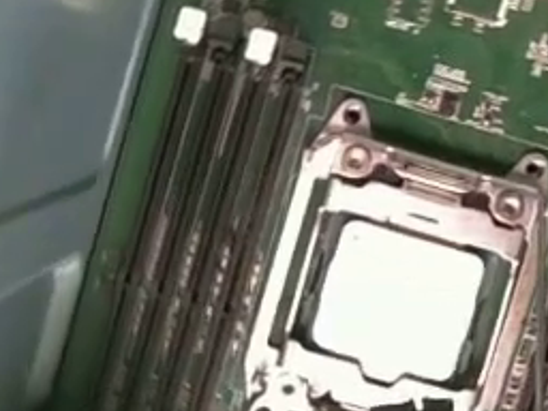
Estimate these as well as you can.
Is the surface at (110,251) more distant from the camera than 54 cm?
No.
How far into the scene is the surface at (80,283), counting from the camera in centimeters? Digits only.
26.8
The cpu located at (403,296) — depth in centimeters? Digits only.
24.6
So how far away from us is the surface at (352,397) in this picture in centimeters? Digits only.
25.5
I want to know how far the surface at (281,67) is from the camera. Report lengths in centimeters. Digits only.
23.7
